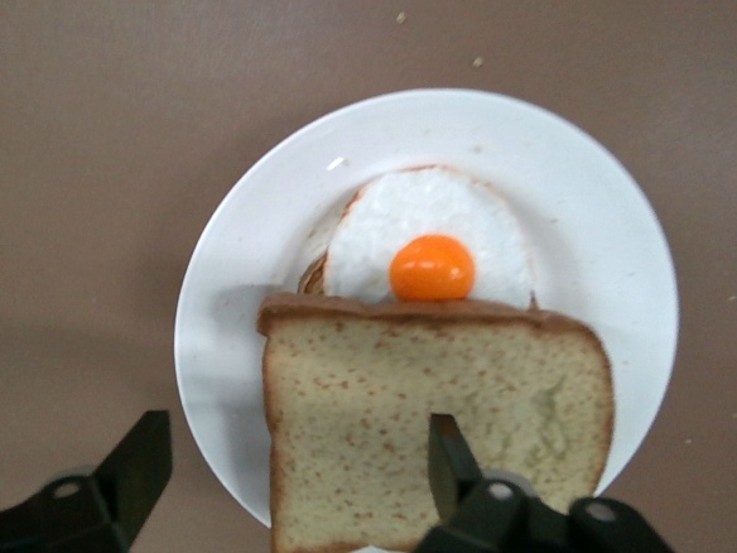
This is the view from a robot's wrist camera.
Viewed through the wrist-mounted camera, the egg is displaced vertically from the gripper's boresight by 6 cm up.
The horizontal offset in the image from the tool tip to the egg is 5 cm right.
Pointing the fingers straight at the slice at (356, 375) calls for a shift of 2 cm right and 1 cm up.
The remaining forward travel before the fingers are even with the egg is 6 cm.
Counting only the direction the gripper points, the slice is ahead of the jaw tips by 3 cm.
